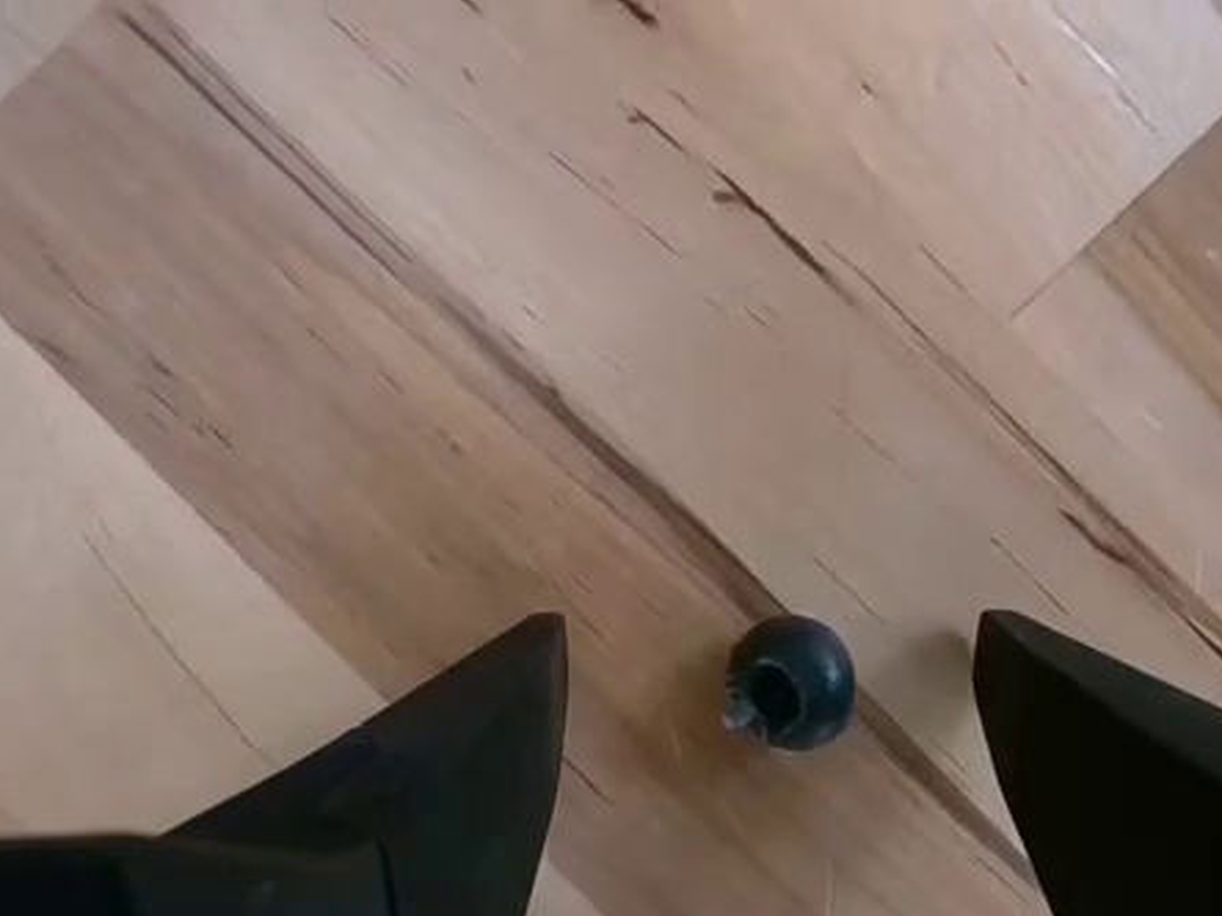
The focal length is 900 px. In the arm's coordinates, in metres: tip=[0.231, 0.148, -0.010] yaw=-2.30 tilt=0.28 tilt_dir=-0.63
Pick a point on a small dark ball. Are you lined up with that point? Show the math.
Small dark ball: pixel (790, 682)
Going straight down, the gripper lands at: (786, 648)
Error right in the picture ≈ -0.001 m
Error up in the picture ≈ -0.002 m
Picture right, in the arm's axes = (cos(yaw), sin(yaw)) = (cos(-2.30), sin(-2.30)) = (-0.666, -0.746)
Picture up, in the arm's axes = (-sin(yaw), cos(yaw)) = (0.746, -0.666)
Move = error right * picture right + error up * picture up = -0.001 * (-0.666, -0.746) + (-0.002) * (0.746, -0.666) = (-0.001, 0.002) m
Target = tip + move = (0.231, 0.148) + (-0.001, 0.002) = (0.230, 0.150) m
Length of the move = sqrt((-0.001)^2 + 0.002^2) = 0.002 m
Lined up (within 0.02 m)? 0.002 < 0.02, so yes
